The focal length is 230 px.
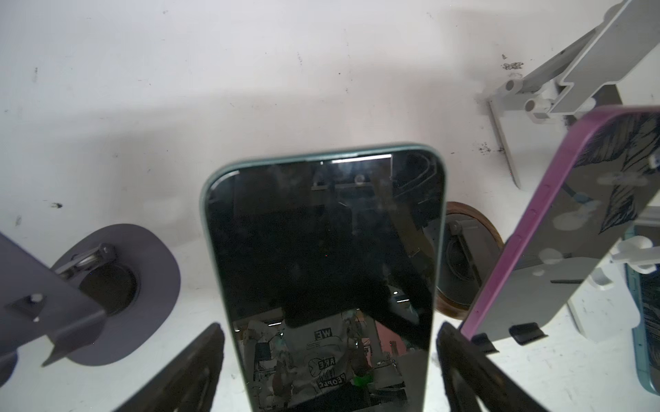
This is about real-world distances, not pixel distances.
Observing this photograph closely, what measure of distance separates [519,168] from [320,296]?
261 millimetres

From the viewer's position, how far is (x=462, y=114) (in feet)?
0.808

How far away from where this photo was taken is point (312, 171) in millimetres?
61

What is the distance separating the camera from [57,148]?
7.10 inches

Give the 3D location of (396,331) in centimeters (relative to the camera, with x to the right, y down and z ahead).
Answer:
(2.5, 4.5, 8.6)

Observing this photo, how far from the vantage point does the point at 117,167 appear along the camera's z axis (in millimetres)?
183

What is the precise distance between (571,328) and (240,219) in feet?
0.981

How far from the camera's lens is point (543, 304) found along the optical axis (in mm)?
148

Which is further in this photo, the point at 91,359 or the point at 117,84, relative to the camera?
the point at 117,84

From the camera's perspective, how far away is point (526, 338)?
0.166 m

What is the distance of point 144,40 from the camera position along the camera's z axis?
0.702 ft

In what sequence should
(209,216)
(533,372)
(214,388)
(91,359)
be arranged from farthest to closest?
(533,372)
(91,359)
(214,388)
(209,216)

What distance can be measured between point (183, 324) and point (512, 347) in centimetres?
26.0

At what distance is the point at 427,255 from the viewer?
0.078m

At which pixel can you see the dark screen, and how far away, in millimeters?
(321, 249), 69 millimeters

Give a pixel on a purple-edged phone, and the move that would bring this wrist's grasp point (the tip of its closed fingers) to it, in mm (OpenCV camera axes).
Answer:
(579, 221), offset (121, -41, 17)

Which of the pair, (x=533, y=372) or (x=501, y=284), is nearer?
(x=501, y=284)

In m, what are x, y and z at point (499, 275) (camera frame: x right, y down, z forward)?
(0.091, 0.037, 0.124)

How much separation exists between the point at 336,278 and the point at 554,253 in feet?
0.407
